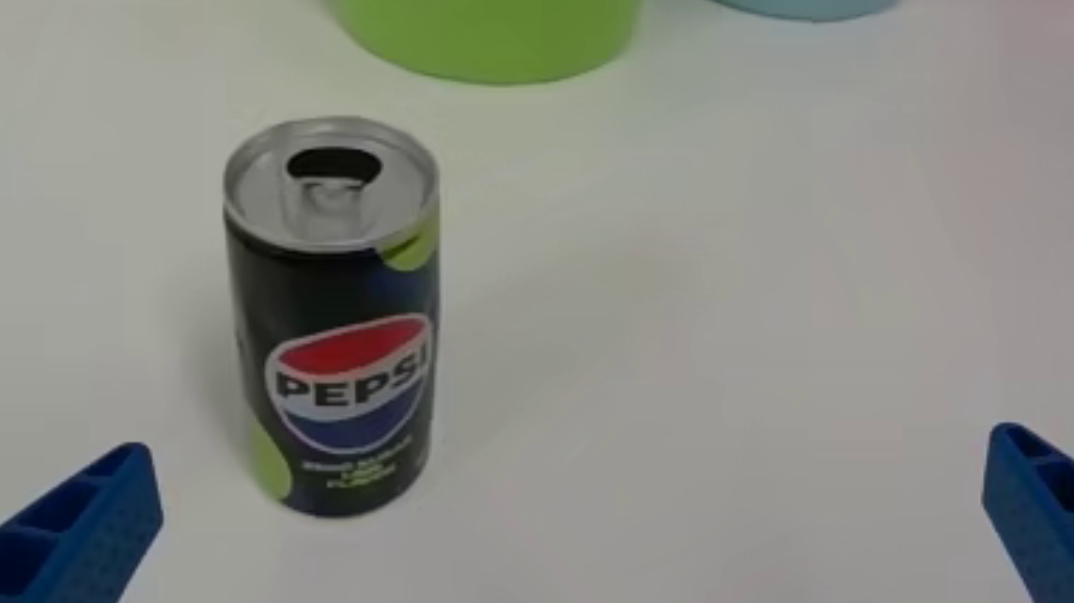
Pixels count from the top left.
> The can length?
I'd guess 4.3 inches.
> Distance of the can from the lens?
It's roughly 10.3 inches from the lens.
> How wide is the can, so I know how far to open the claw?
I'd say 2.0 inches.
